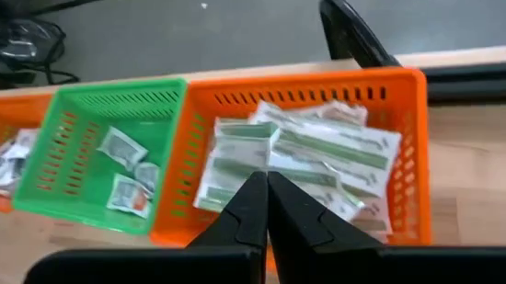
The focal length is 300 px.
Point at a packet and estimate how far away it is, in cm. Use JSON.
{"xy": [120, 146], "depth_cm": 28.8}
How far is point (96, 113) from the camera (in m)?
0.302
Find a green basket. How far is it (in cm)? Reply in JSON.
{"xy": [66, 182], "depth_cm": 28.0}
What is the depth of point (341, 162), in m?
0.161
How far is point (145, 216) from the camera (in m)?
0.238
